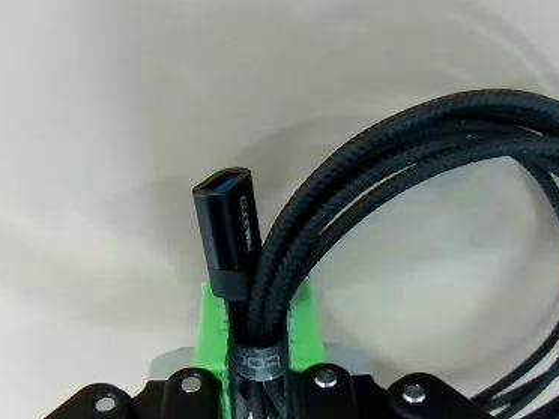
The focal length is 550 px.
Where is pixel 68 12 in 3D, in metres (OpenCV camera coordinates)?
(-0.058, -0.054, 0.136)

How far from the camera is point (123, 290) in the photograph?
0.172 m

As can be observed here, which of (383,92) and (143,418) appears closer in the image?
(143,418)

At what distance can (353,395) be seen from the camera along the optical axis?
0.332 feet

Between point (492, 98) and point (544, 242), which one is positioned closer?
point (492, 98)

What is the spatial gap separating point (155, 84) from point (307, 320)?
0.249 feet

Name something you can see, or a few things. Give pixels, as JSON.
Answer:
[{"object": "braided cable", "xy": [456, 146]}]

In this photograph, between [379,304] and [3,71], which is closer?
[3,71]

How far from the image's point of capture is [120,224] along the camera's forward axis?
163mm

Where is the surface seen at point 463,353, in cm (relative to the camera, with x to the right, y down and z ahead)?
(6.8, 5.4, 19.1)

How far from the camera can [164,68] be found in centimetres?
14.4

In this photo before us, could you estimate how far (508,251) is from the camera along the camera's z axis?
0.174 m

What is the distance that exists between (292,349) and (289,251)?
0.025m

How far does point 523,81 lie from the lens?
0.151 metres

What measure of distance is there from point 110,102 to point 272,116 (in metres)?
0.046

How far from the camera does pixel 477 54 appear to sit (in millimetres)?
147

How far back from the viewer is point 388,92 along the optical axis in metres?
0.150

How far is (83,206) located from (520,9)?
144 millimetres
